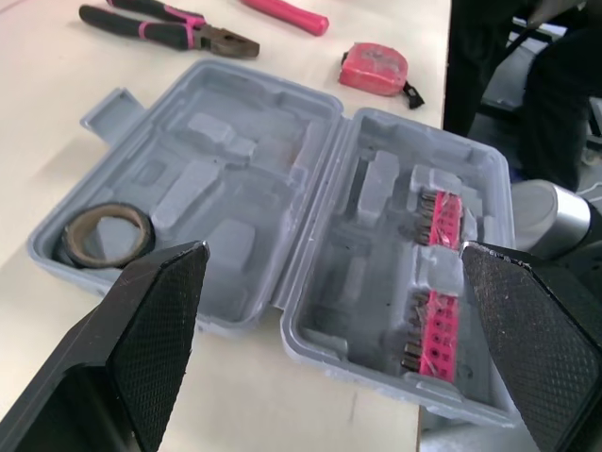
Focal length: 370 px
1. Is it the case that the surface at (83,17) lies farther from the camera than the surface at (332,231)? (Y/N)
Y.
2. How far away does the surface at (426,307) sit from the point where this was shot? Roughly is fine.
Approximately 196 millimetres.
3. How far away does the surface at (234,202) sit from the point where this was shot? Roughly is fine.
Approximately 227 millimetres.
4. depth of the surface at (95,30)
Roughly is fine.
Approximately 322 millimetres.
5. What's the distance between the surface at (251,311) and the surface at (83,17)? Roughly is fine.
Approximately 307 millimetres.
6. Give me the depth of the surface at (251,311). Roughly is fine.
Approximately 179 millimetres.
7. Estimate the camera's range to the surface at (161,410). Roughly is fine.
Approximately 71 millimetres.
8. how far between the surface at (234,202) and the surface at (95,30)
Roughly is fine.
Approximately 231 millimetres.
